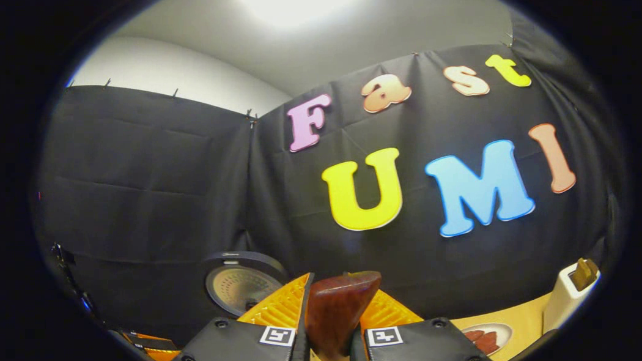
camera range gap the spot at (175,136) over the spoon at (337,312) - 73.0 centimeters.
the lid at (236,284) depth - 31.9 centimeters.
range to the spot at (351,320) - 5.8 centimeters.
